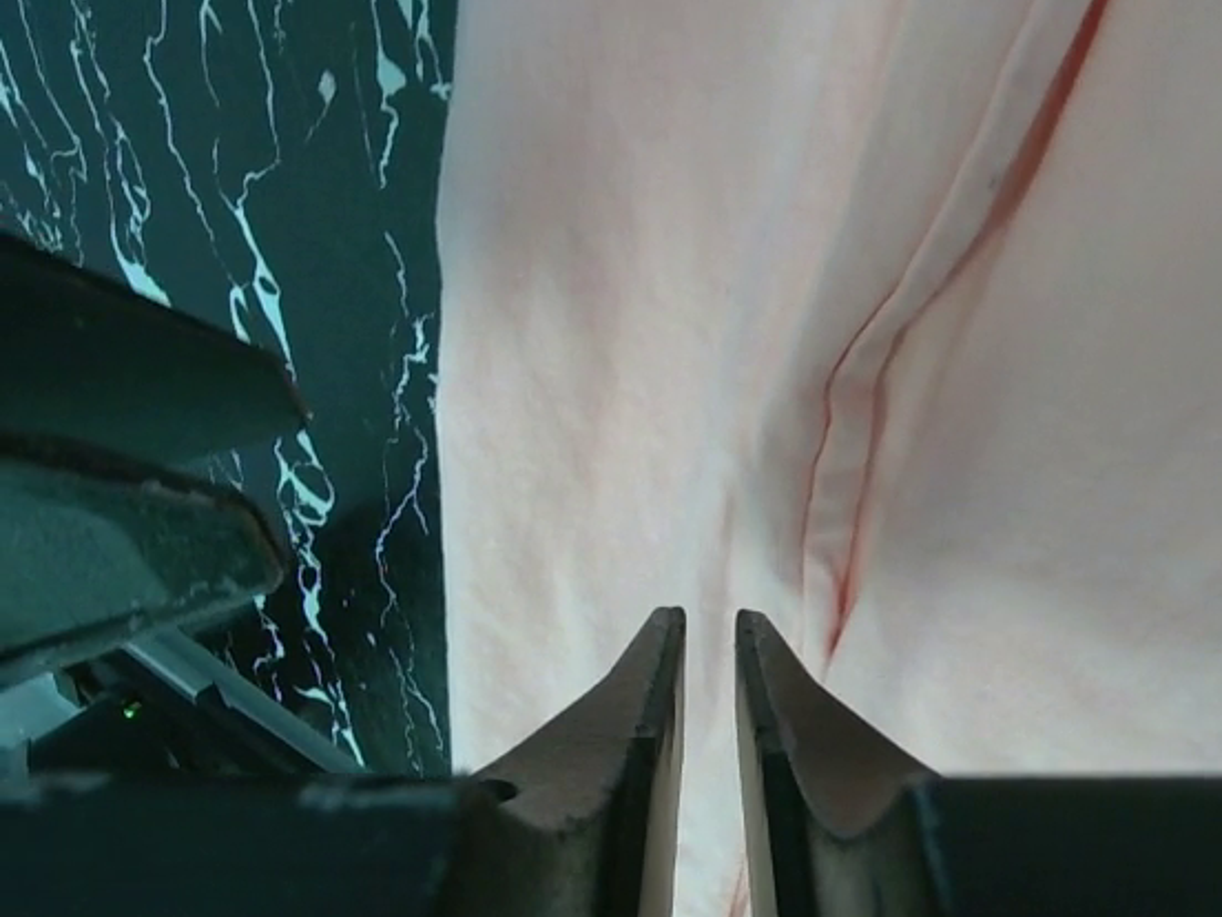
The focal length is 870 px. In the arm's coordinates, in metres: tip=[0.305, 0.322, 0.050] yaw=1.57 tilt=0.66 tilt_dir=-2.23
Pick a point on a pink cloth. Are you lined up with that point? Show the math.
Pink cloth: at (953, 324)
Where the gripper would land if it went straight down: (788, 552)
Error right in the image ~ 0.027 m
Error up in the image ~ 0.049 m
Image right, in the arm's axes = (cos(yaw), sin(yaw)) = (cos(1.57), sin(1.57)) = (0.001, 1.000)
Image up, in the arm's axes = (-sin(yaw), cos(yaw)) = (-1.000, 0.001)
Move = error right * image right + error up * image up = 0.027 * (0.001, 1.000) + 0.049 * (-1.000, 0.001) = (-0.049, 0.027) m
Goal = tip + move = (0.305, 0.322) + (-0.049, 0.027) = (0.256, 0.349) m
Length of the move = sqrt((-0.049)**2 + 0.027**2) = 0.056 m
Lined up (within 0.02 m)? 0.056 >= 0.02, so no
